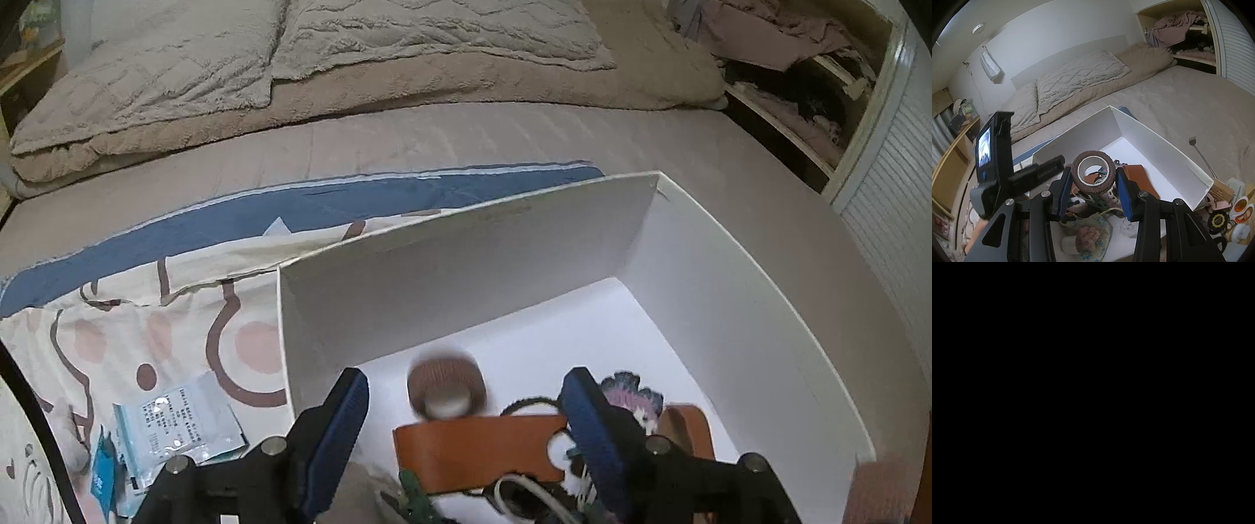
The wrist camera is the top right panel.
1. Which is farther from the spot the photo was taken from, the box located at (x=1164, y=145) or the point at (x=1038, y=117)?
The point at (x=1038, y=117) is deeper.
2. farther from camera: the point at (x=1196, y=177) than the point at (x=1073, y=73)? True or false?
False
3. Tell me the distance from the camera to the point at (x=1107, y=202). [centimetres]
Depth: 22.9 cm.
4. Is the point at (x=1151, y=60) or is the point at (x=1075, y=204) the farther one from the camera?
The point at (x=1151, y=60) is further.
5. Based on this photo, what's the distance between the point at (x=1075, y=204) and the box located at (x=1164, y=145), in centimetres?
Roughly 22.0 cm.
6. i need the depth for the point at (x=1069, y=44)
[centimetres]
Approximately 84.1 cm.
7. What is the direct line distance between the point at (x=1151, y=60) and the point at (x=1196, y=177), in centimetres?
It's about 96.5 cm.
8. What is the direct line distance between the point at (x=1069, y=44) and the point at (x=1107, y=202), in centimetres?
It's about 115.8 cm.
